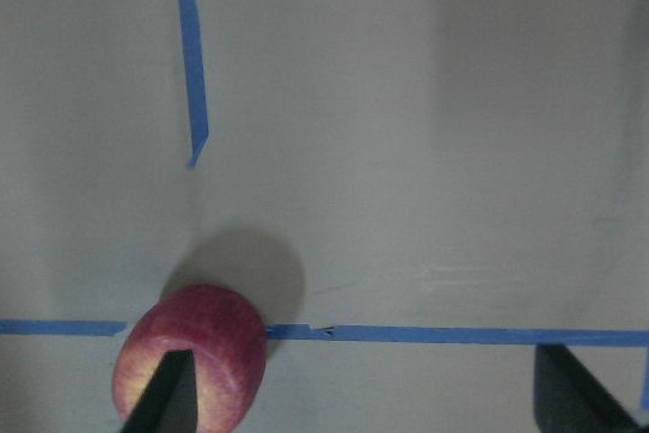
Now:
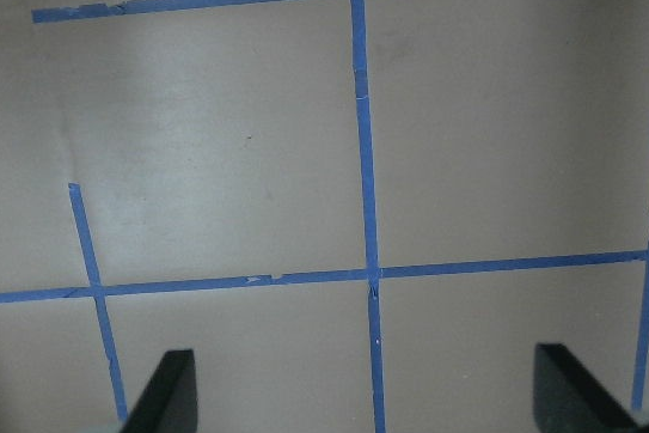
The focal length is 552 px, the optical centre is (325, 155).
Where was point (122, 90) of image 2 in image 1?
[313, 425]
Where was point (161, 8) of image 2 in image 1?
[382, 339]
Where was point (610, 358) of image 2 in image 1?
out of view
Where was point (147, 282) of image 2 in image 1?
out of view
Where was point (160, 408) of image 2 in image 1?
on the gripper
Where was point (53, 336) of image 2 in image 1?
out of view
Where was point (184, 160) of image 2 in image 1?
out of view
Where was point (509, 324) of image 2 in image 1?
out of view
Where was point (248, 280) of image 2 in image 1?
out of view
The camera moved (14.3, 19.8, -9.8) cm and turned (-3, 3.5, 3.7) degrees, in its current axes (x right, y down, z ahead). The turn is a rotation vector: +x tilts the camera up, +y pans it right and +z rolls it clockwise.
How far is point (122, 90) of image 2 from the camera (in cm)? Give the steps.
Match in image 1: (313, 425)
Lens distortion: small
With the camera's turn undone = (313, 425) rotated by (3, -3.5, -3.7) degrees = (296, 392)
Parallax in y = 392 - 90 = 302 px
Pixels from centre = 392 - 155 = 237 px
Depth = (focal length * move down - pixels from centre * move ahead) / parallax = (552 * 19.8 - 237 * (-9.8)) / 302 = (10929.6 - (-2322.6)) / 302 = 13252.2 / 302 = 43.9 cm
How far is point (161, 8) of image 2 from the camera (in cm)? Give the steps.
Match in image 1: (382, 339)
Lens distortion: small
With the camera's turn undone = (382, 339) rotated by (3, -3.5, -3.7) degrees = (358, 304)
Parallax in y = 304 - 8 = 296 px
Pixels from centre = 304 - 155 = 149 px
Depth = (focal length * move down - pixels from centre * move ahead) / parallax = (552 * 19.8 - 149 * (-9.8)) / 296 = (10929.6 - (-1460.2)) / 296 = 12389.8 / 296 = 41.9 cm
